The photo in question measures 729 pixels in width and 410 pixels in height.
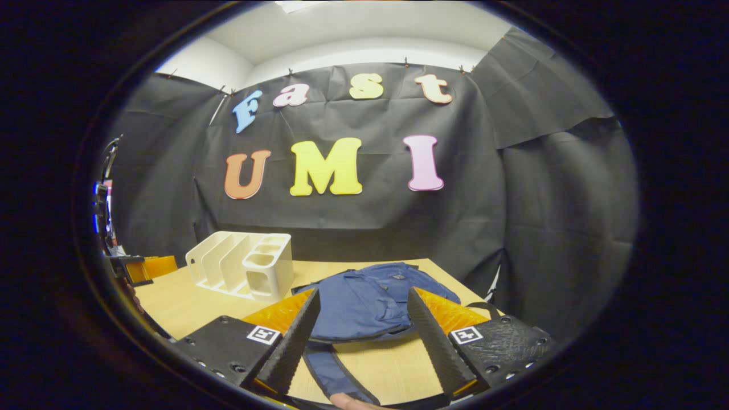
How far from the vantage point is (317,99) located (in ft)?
2.665

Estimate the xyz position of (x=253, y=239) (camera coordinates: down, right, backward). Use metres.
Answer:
(0.075, -0.415, -0.633)

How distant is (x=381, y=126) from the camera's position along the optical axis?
2.660ft

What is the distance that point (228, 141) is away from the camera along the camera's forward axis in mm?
808

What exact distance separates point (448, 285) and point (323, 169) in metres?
0.769

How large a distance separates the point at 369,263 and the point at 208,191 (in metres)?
1.031

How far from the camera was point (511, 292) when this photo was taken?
61.9cm

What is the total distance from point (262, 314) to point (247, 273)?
17.33 inches

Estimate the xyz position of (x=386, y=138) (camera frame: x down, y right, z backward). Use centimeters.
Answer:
(-44.9, 12.0, -80.6)

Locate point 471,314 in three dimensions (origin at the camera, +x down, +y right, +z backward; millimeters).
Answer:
(58, 61, -79)

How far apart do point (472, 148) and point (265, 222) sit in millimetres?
1089

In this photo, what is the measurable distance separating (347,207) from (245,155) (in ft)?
2.199

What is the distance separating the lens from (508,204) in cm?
65.9

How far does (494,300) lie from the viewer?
0.740 meters

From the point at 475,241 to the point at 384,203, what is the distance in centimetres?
48.1

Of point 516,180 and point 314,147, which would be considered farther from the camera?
point 314,147

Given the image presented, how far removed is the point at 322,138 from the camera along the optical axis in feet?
2.720

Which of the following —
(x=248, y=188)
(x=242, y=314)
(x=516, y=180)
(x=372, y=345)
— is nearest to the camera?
(x=372, y=345)

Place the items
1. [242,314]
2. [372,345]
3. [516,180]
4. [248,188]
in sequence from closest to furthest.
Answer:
[372,345]
[242,314]
[516,180]
[248,188]

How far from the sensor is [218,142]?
2.617 feet

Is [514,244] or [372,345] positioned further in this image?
[514,244]

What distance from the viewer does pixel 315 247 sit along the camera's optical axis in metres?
0.853
